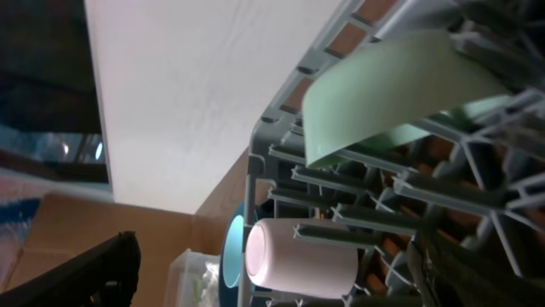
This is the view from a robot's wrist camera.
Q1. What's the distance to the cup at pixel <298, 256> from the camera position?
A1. about 22.3 cm

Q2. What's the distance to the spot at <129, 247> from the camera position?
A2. about 8.7 cm

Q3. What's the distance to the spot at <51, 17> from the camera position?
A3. about 139.8 cm

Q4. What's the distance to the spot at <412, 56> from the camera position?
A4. about 13.9 cm

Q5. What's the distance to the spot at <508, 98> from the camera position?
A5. about 16.3 cm

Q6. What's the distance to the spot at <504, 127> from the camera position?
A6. about 16.3 cm

